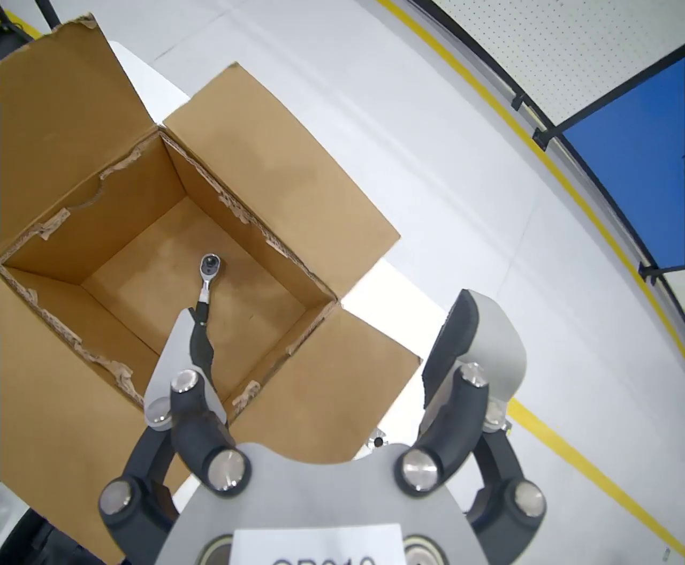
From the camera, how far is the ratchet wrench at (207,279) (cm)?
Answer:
~41.6 centimeters.
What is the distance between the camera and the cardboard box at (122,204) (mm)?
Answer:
~327 millimeters.
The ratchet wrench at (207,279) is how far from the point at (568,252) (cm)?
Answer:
~216.0 centimeters.
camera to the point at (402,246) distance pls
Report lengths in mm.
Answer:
~1272 millimeters.
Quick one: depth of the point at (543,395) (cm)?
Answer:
~139.7 centimeters.
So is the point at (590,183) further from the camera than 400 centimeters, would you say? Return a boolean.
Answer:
False
